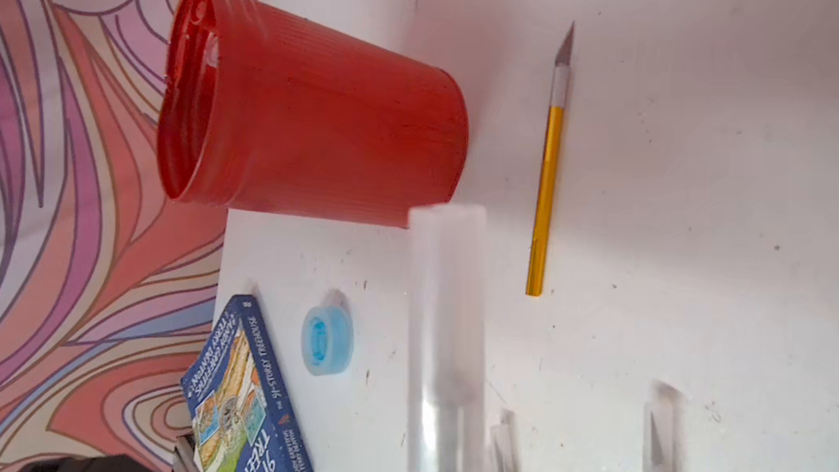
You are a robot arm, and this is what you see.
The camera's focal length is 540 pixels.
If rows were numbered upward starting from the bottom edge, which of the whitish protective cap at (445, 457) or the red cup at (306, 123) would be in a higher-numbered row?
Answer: the red cup
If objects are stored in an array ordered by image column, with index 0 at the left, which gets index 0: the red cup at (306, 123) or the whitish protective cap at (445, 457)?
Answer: the red cup
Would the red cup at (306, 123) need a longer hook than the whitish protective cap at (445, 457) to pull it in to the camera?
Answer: yes
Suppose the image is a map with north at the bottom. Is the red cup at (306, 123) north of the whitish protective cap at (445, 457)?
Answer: no
